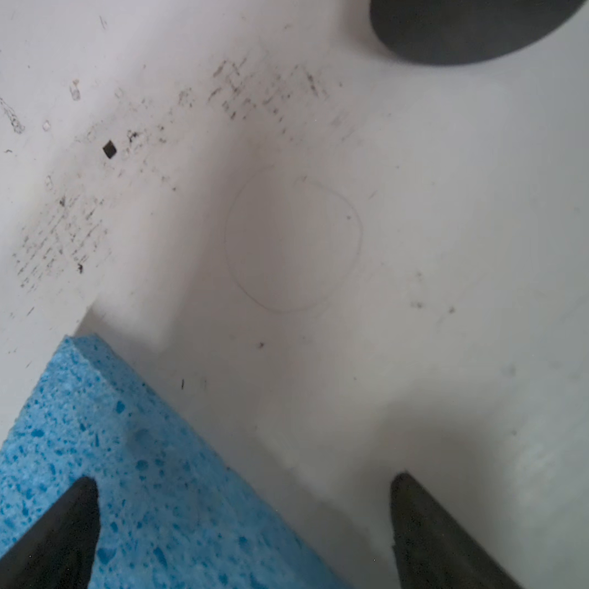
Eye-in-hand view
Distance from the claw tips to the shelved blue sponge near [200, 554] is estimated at 2.3 centimeters.
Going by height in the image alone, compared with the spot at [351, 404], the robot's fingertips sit lower.
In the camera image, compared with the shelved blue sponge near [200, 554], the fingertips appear higher.
